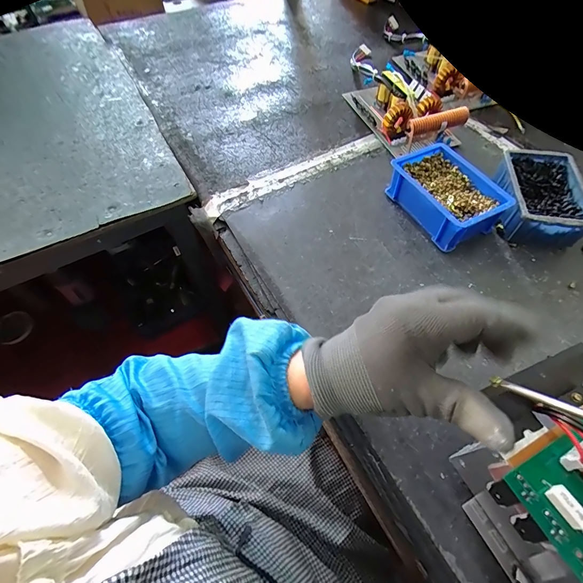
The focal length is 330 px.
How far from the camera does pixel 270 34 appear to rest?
0.860 meters

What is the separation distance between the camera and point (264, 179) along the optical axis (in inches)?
20.99

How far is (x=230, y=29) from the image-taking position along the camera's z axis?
882 millimetres

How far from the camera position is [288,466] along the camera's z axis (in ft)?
1.475

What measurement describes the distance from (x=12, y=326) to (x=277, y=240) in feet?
2.941

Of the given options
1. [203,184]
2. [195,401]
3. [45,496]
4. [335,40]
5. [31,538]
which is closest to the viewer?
[31,538]

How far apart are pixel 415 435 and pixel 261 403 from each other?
0.184 metres

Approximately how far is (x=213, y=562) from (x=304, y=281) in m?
0.288

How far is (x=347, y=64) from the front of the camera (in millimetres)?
775

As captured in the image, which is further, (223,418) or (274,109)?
(274,109)

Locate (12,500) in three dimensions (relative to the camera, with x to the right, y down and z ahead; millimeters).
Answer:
(-141, 105, 166)

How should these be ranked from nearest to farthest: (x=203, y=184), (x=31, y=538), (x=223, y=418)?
(x=31, y=538), (x=223, y=418), (x=203, y=184)

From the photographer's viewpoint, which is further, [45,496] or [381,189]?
[381,189]

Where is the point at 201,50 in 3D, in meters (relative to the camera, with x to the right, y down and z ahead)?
(-0.217, -0.579, 0.793)

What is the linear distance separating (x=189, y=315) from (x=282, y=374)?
0.680 m

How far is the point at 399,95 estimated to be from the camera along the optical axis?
591 mm

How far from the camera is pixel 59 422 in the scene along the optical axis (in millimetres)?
210

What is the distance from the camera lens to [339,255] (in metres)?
0.448

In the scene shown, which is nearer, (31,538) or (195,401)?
(31,538)

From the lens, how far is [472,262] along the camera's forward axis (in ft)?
1.459

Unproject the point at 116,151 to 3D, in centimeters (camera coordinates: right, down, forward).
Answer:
(-29.4, -23.4, 55.3)

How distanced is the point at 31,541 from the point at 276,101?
719 mm

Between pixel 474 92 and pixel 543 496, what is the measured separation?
2.432 ft
